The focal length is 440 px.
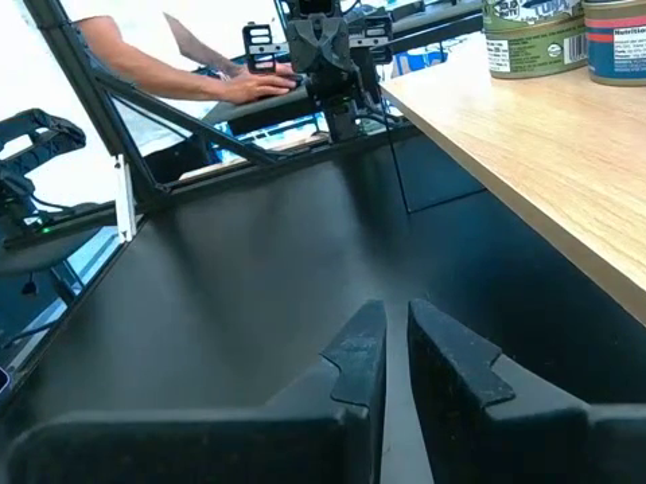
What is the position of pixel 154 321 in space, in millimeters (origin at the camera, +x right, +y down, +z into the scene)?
(-173, 83, 464)

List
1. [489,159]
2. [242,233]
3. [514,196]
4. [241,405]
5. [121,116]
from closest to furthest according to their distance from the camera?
[514,196] → [489,159] → [241,405] → [242,233] → [121,116]

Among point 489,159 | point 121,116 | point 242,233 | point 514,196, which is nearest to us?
point 514,196

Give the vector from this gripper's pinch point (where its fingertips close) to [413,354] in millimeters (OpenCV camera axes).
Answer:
(0, 5, -16)

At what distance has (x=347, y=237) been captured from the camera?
19.34 inches

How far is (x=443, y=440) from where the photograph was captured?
7.4 centimetres

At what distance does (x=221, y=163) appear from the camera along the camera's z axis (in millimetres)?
854

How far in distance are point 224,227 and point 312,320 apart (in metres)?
0.292

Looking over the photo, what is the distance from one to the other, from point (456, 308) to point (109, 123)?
26.79 inches

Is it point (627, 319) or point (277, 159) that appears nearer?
point (627, 319)

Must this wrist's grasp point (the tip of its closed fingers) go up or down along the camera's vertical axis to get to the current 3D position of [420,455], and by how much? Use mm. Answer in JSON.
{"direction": "down", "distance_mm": 103}

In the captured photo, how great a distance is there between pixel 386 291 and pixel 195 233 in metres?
0.355

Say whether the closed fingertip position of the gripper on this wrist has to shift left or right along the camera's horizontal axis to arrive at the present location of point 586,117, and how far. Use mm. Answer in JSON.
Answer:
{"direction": "right", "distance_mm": 119}

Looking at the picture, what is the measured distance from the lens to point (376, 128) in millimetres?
769

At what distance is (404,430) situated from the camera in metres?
0.261

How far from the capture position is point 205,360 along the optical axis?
1.250 ft

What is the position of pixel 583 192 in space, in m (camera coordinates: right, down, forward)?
(0.100, -0.019, 0.160)

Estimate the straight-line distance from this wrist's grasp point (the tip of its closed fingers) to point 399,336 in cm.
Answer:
23.2

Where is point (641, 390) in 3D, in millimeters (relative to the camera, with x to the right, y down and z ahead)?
(179, 84, 230)

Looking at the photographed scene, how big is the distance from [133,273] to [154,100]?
335mm

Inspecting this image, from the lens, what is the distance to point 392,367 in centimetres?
30.6

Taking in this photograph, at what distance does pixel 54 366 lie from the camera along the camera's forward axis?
1.482ft

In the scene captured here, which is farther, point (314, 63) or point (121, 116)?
point (121, 116)

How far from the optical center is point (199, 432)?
0.035m

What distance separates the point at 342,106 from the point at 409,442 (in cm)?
57.0

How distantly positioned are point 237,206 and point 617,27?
552 millimetres

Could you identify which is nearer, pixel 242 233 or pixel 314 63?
pixel 314 63
